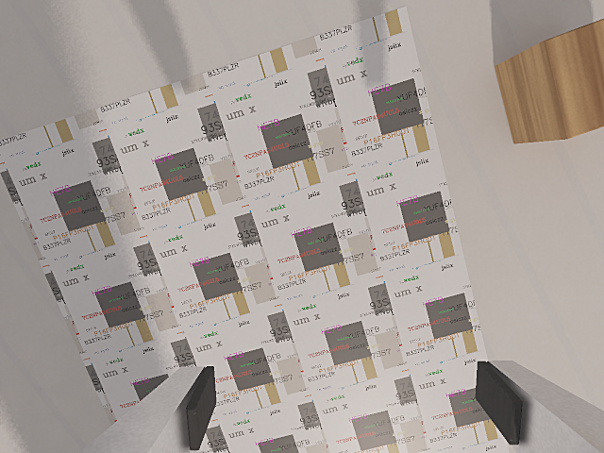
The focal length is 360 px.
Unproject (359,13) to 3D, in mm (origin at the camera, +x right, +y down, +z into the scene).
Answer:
(26, -97, 163)

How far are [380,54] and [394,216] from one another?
0.076 m

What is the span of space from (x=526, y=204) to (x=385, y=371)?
4.40 inches

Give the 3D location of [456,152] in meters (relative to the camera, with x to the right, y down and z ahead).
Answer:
(0.074, -0.036, 0.173)

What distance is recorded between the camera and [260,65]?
6.59 inches

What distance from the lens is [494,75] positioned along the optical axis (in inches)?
6.56

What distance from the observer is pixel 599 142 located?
0.561 feet

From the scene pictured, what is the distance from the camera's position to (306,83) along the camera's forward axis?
0.168m

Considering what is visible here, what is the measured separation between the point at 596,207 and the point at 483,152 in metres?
0.063

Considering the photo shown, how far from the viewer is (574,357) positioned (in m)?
0.190

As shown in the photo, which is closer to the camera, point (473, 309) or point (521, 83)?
point (521, 83)

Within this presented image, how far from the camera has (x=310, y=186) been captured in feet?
0.580

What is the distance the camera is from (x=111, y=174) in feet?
0.582

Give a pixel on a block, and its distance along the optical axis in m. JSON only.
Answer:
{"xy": [555, 86], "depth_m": 0.133}

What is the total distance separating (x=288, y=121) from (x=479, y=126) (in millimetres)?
91

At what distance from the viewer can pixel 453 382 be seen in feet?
0.636

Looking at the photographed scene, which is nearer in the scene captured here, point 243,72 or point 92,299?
point 243,72
